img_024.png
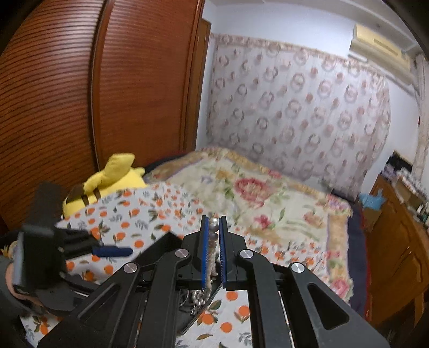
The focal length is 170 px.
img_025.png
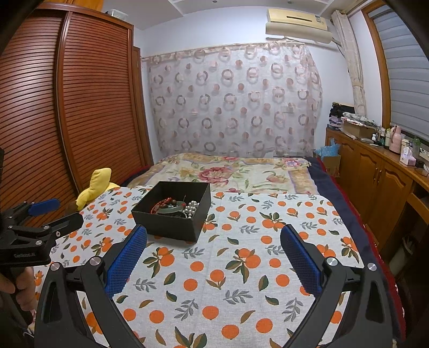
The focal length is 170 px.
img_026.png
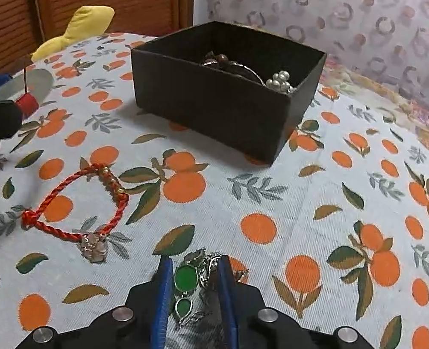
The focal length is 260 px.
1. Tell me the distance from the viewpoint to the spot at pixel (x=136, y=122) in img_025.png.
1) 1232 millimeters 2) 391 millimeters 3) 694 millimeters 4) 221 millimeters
1
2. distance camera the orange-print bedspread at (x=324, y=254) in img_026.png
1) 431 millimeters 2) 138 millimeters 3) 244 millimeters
2
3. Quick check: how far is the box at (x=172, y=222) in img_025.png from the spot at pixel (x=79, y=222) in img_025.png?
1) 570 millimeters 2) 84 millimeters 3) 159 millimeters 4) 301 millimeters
3
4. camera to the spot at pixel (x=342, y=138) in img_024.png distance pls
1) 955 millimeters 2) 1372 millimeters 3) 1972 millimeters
2
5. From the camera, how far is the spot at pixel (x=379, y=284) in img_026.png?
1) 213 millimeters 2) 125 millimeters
2
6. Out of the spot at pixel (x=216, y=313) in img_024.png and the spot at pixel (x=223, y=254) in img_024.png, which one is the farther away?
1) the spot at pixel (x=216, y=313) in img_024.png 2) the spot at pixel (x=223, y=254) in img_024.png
1
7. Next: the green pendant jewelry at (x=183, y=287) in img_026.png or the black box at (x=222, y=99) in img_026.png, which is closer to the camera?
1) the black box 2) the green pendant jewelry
2
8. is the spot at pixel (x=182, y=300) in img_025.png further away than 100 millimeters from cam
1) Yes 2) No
1
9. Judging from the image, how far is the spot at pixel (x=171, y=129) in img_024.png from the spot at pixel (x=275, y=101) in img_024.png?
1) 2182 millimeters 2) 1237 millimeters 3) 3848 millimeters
2
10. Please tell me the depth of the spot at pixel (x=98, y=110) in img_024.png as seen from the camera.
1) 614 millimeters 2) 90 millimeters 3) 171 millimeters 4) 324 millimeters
1
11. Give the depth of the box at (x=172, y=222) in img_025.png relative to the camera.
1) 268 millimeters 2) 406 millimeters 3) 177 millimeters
1
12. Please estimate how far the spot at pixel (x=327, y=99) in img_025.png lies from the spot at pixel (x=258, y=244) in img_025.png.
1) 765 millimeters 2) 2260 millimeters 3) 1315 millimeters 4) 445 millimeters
2
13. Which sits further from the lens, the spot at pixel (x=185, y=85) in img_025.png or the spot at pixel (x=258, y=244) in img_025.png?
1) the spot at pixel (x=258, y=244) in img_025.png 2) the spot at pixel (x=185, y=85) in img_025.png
2
